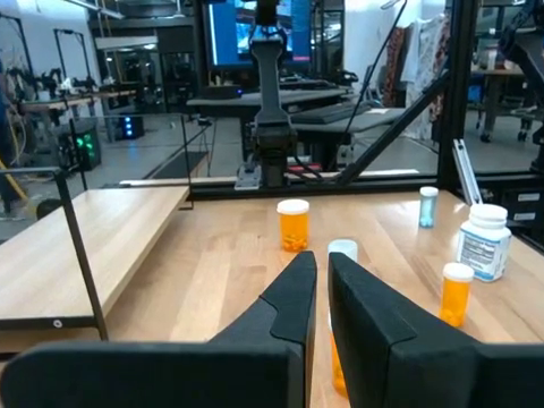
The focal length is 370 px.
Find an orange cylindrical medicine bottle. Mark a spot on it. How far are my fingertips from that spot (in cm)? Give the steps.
Where the fingertips would meet: pixel (319, 272), depth ≈ 11.0 cm
Orange cylindrical medicine bottle: pixel (457, 272), depth ≈ 33.9 cm
Forward = object depth - fingertip depth = 33.9 - 11.0 = 22.9 cm
Right of the fingertips ≈ 15.0 cm
Down from the fingertips ≈ 4.1 cm
Straight-line distance = sqrt(forward^2 + right^2 + down^2) = sqrt(22.9^2 + 15.0^2 + 4.1^2) = 27.7 cm
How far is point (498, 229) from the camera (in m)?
0.415
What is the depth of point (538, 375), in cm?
3.5
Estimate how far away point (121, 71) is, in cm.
456.7
